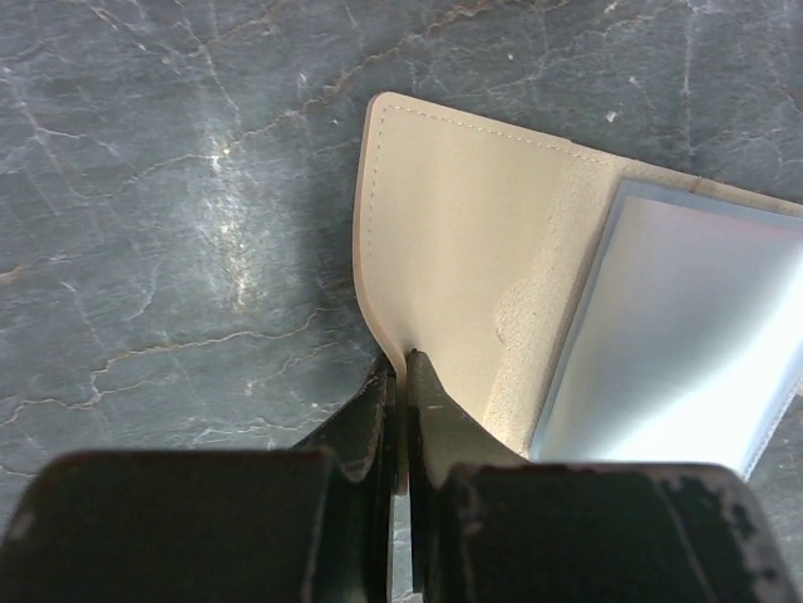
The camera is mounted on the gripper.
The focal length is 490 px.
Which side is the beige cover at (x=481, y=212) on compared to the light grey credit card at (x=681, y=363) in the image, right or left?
Left.

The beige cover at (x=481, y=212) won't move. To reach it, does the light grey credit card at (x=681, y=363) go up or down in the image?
Up.

